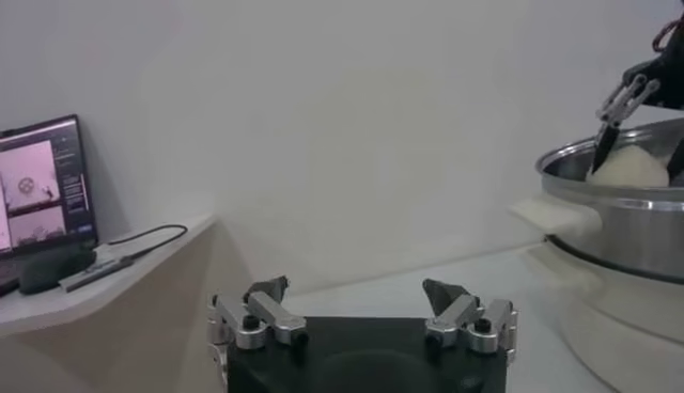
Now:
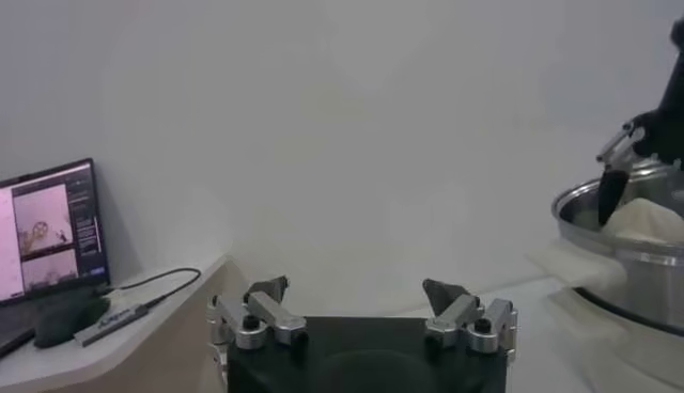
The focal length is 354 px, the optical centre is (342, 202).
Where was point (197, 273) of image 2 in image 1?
[183, 230]
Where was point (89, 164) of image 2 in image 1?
[74, 121]
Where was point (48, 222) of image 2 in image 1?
[34, 179]
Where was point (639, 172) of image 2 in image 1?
[627, 134]
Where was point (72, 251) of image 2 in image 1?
[59, 208]
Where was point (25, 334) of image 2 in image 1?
[10, 283]
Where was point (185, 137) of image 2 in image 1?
[173, 94]
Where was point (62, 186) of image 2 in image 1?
[47, 142]
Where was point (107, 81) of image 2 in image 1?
[91, 33]
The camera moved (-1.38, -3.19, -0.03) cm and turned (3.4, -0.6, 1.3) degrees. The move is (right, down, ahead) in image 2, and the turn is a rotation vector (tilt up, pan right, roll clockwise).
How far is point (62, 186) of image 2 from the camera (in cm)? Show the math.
Match in image 1: (47, 142)
Lens distortion: small
Without the rotation = (47, 142) rotated by (-3.4, 0.6, -1.3) degrees = (54, 170)
Disparity in y = 170 − 186 = -16 px
Pixels from centre = 170 − 202 = -32 px
Depth = (focal length × move down − pixels from centre × move ahead) / disparity = (354 × (-3.19) − (-32) × (-0.03)) / (-16) = (-1129.26 − 0.96) / (-16) = -1130.22 / (-16) = 70.6 cm
